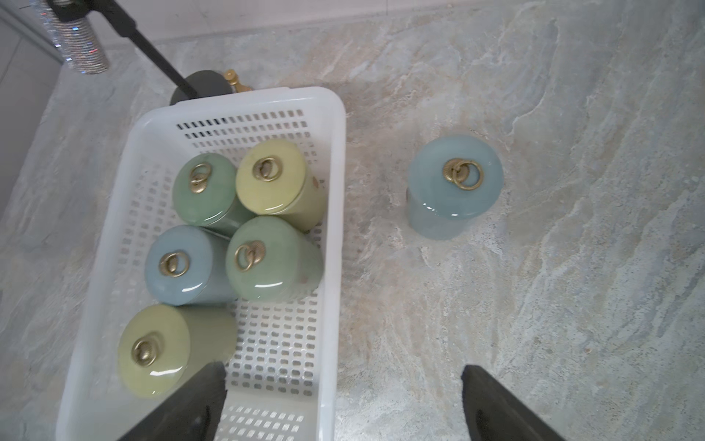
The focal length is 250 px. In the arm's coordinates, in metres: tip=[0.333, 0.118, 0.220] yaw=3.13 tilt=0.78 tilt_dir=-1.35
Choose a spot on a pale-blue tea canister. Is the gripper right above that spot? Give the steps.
Pale-blue tea canister: pixel (454, 190)
Going straight down, the gripper lands at: (382, 330)
Gap right in the picture ~ 0.075 m
Gap up in the picture ~ 0.117 m
Picture right, in the arm's axes = (cos(yaw), sin(yaw)) = (cos(3.13), sin(3.13)) = (-1.000, 0.012)
Picture up, in the arm's axes = (-sin(yaw), cos(yaw)) = (-0.012, -1.000)
Move = gap right * picture right + gap up * picture up = 0.075 * (-1.000, 0.012) + 0.117 * (-0.012, -1.000) = (-0.076, -0.116) m
New position = tip + move = (0.333, 0.118) + (-0.076, -0.116) = (0.257, 0.002) m
Distance to move = sqrt((-0.076)**2 + (-0.116)**2) = 0.139 m
Lined up (within 0.02 m)? 0.139 >= 0.02, so no
